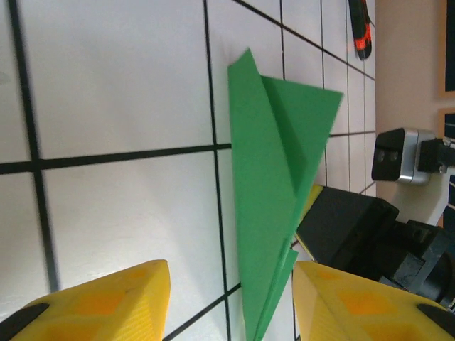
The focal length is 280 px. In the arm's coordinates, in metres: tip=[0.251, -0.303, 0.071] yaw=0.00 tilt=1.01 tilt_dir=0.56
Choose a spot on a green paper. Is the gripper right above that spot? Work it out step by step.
Green paper: at (281, 118)
Where the gripper would land: (124, 245)
Error right in the picture ≈ 0.079 m
Error up in the picture ≈ 0.067 m
Picture right, in the arm's axes = (cos(yaw), sin(yaw)) = (cos(0.00), sin(0.00)) = (1.000, 0.000)
Picture up, in the arm's axes = (-sin(yaw), cos(yaw)) = (0.000, 1.000)
Move = error right × picture right + error up × picture up = 0.079 × (1.000, 0.000) + 0.067 × (0.000, 1.000) = (0.079, 0.067) m
Target = tip + move = (0.251, -0.303) + (0.079, 0.067) = (0.330, -0.236) m
Length of the move = √(0.079² + 0.067²) = 0.104 m
Lined up (within 0.02 m)? 0.104 ≥ 0.02, so no
